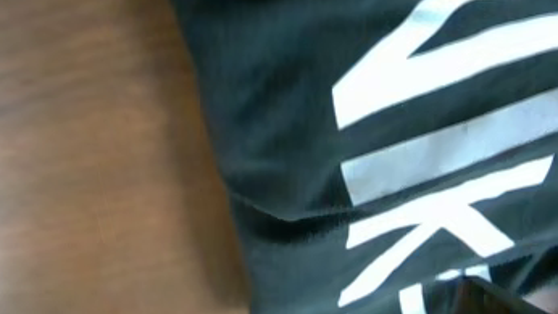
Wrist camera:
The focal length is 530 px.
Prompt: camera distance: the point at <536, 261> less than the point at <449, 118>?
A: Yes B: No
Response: B

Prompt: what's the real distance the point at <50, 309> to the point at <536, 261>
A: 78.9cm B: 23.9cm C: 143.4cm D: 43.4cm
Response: B

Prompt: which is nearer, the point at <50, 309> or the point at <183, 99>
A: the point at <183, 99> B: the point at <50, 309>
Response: A

